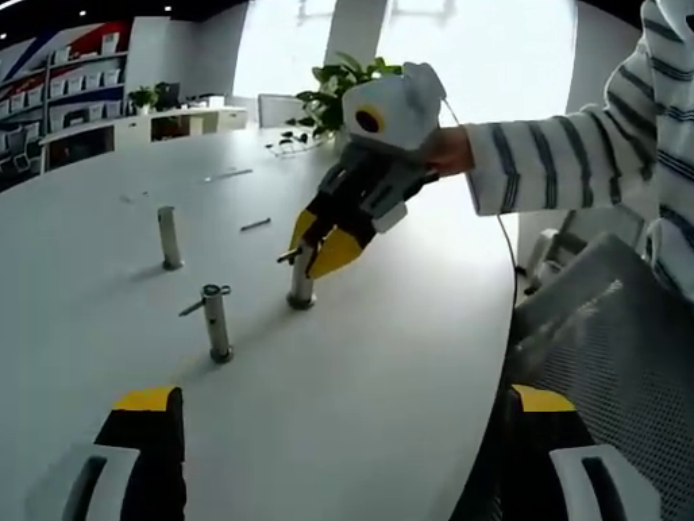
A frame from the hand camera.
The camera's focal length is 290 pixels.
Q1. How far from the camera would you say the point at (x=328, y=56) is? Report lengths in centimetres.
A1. 245.1cm

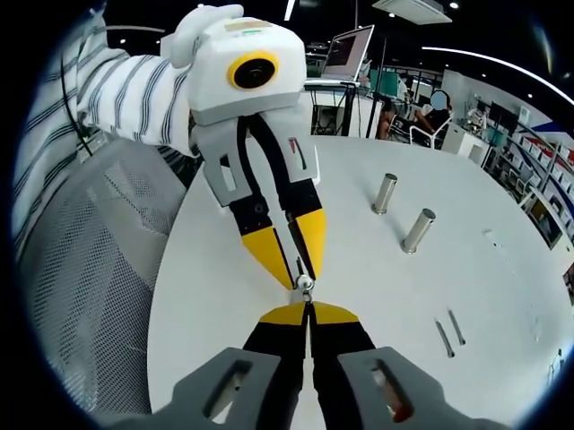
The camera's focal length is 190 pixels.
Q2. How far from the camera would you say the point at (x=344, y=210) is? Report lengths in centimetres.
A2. 28.1cm

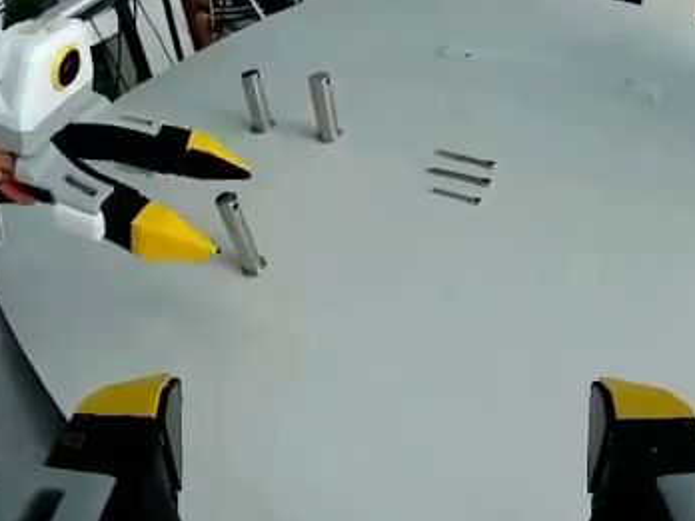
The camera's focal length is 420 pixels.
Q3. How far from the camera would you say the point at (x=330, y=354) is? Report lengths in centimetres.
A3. 23.5cm

